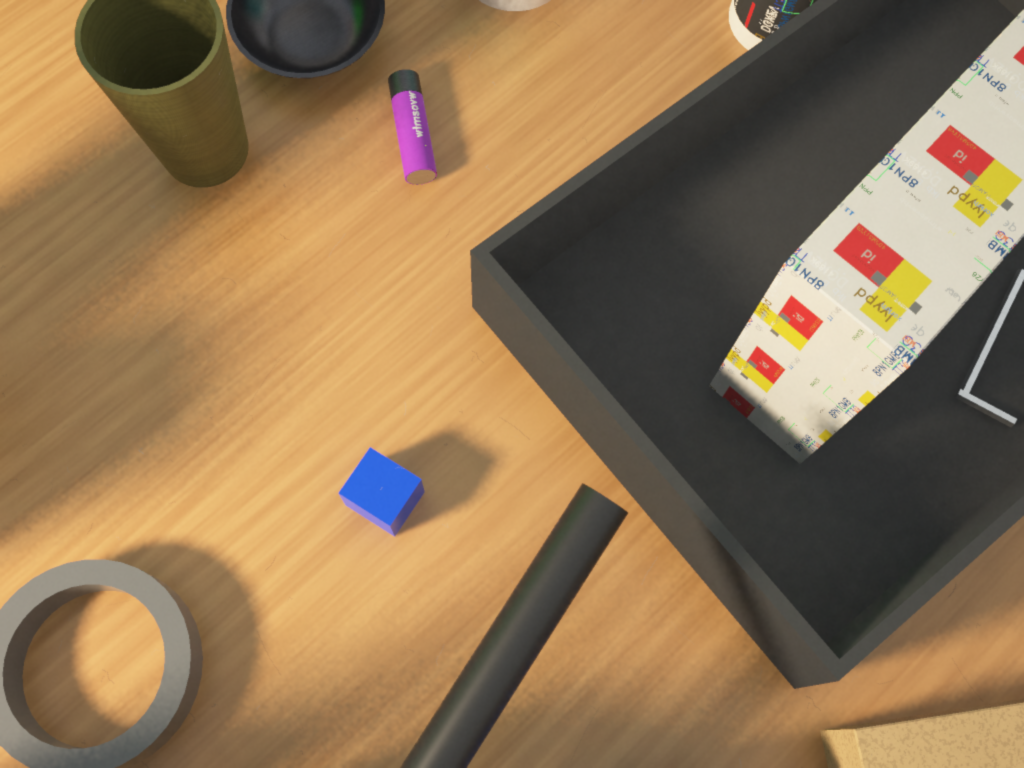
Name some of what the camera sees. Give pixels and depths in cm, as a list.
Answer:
- cup (161, 56): 59.9 cm

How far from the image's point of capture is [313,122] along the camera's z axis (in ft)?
2.139

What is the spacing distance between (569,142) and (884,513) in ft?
0.887

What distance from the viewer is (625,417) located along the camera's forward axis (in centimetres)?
52.3

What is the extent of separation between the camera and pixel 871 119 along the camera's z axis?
0.656 m

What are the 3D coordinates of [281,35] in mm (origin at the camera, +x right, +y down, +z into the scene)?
(-136, -206, 665)

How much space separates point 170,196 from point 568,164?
227 mm

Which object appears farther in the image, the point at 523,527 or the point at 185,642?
the point at 523,527

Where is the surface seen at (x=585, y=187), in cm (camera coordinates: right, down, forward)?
(3.7, -9.9, 56.6)

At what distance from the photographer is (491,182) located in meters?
0.642

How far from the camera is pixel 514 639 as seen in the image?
0.434 metres

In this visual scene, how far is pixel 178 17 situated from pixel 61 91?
122mm

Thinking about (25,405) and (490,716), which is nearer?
(490,716)

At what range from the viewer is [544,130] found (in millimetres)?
653

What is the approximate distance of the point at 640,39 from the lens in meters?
0.673

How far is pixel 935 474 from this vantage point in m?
0.592

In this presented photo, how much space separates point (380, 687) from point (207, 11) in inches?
13.61

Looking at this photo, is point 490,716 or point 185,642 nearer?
point 490,716
